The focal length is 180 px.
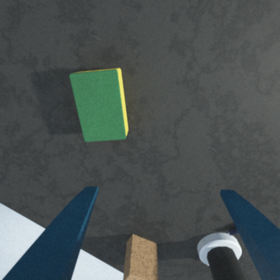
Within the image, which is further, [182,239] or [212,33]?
[182,239]

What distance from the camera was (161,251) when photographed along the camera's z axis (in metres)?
0.428

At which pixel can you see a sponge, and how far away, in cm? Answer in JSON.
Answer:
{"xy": [100, 104], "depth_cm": 25.0}

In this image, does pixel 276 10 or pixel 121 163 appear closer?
pixel 276 10

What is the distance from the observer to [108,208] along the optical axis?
37.8 cm

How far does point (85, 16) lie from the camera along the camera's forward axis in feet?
0.788

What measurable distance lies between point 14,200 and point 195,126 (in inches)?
15.29

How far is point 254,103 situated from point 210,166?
124mm

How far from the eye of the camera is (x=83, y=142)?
31.7 cm

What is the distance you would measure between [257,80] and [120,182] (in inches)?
11.06

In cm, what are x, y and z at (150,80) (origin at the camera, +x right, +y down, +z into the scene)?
(1.5, -8.8, 27.1)

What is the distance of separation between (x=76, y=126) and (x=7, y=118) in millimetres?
115

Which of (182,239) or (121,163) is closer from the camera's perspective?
(121,163)

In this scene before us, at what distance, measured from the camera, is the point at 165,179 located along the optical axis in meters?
0.343

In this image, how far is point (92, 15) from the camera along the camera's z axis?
240mm

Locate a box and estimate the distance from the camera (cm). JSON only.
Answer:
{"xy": [140, 259], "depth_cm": 36.4}

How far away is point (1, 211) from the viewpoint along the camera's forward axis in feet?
4.762

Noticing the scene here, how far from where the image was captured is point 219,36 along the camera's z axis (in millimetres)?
245

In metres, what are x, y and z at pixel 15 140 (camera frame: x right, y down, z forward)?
(-0.218, 0.001, 0.320)
